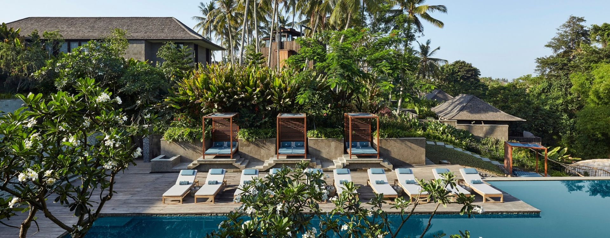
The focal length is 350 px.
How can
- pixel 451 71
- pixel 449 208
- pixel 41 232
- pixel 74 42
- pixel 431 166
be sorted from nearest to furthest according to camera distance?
pixel 41 232, pixel 449 208, pixel 431 166, pixel 74 42, pixel 451 71

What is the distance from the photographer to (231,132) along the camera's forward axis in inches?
521

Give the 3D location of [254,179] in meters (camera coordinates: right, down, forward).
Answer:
(-0.62, 0.74, 4.28)

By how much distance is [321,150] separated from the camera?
14055 mm

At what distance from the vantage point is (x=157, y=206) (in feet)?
30.2

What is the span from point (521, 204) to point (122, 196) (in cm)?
1093

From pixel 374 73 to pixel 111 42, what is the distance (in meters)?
14.3

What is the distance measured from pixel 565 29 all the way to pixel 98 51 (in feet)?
161

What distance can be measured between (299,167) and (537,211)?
751cm

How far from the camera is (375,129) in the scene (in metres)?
14.6

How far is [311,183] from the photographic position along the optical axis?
4.15m

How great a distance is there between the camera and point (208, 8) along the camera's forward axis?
4694cm

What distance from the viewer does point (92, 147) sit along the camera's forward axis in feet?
10.3

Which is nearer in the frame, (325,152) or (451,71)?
(325,152)

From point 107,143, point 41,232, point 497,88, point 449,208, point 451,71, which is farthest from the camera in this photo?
point 451,71

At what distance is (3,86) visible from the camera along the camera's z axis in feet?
50.7

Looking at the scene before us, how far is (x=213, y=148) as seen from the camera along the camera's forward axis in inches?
542

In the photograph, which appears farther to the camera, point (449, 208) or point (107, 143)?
point (449, 208)

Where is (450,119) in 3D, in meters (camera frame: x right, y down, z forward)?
(8.74, 0.03, 21.06)

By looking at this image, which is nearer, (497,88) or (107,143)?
(107,143)

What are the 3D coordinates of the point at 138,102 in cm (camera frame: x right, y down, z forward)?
(-738, -71, 1554)

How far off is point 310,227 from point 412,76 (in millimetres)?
12336

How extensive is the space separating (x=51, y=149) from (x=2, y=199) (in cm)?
57
